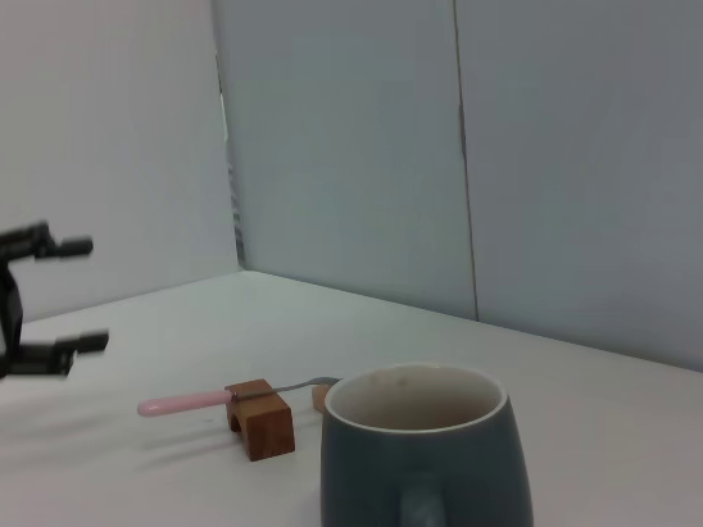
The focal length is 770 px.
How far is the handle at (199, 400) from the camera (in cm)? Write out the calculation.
Physical size ≈ 6.3 cm
Edge pixels: (137, 410), (233, 396)
Apparent size = √((233 - 137)² + (410 - 396)²) = 97 px
Distance from the camera = focal length × physical size / apparent size = 770 × 6.3 / 97 = 50.0 cm
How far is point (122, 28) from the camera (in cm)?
94.8
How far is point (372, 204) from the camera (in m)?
0.830
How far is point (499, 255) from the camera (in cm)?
70.0
